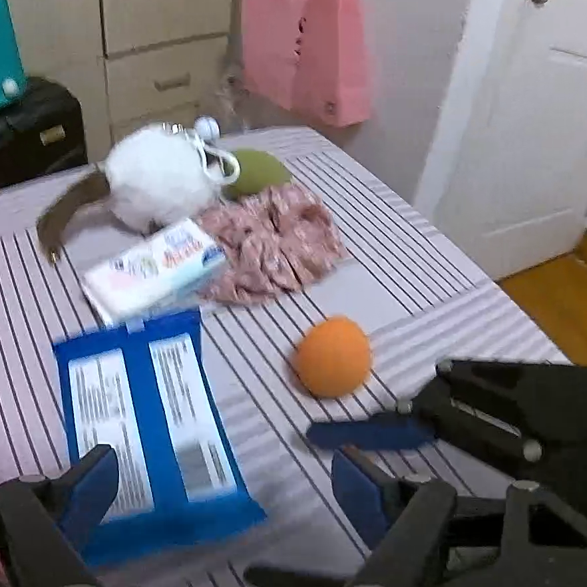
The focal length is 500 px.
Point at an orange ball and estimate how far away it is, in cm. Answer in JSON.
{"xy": [333, 357], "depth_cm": 24.8}
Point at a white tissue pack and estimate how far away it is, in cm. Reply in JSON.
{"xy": [160, 267], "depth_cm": 29.0}
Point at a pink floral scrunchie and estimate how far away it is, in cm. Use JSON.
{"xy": [269, 247], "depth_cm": 30.0}
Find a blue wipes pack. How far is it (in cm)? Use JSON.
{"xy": [150, 420], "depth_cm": 23.2}
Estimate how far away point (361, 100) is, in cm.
82.1
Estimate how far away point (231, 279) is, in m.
0.297
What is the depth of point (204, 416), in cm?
23.4
